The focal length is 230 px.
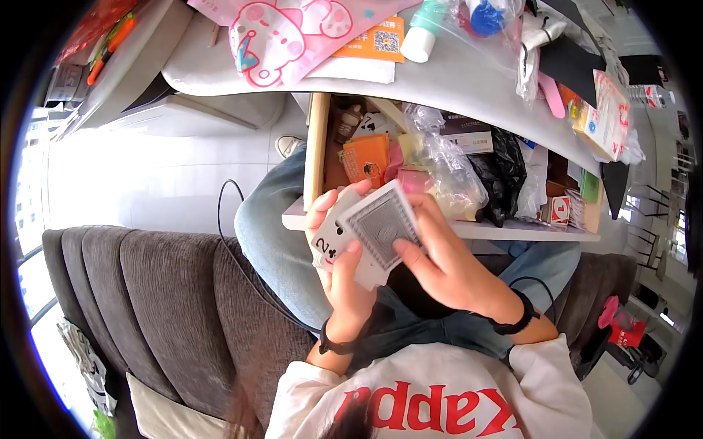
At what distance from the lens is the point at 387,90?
176mm

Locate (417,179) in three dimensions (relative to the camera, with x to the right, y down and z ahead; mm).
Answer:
(76, -57, 287)

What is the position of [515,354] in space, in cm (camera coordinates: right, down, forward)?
(20.7, 17.5, 20.7)

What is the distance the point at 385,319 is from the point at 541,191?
34.9 centimetres

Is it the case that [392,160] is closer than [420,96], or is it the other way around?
[420,96]

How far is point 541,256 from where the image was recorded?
0.381 meters

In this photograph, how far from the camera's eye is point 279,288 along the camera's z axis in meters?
0.299

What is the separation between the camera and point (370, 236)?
194 mm

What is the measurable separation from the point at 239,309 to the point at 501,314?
435 millimetres

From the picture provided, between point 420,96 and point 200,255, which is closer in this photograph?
point 420,96

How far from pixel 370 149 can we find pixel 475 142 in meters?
0.153

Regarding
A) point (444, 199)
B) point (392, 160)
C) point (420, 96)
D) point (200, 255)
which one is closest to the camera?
point (420, 96)

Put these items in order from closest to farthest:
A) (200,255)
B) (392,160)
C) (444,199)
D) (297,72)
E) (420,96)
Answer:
(297,72)
(420,96)
(444,199)
(392,160)
(200,255)

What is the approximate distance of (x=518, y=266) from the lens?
41.6 cm

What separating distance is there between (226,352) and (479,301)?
521 millimetres

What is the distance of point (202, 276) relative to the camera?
14.07 inches

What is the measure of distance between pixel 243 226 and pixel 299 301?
5.21 inches

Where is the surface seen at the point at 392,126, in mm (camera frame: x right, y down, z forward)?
(50, -143, 313)

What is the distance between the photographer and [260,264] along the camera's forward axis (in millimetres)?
287

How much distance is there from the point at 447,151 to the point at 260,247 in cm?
27.6

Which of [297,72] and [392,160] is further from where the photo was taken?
[392,160]

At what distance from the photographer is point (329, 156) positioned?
32.1 cm

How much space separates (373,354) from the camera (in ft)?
1.144
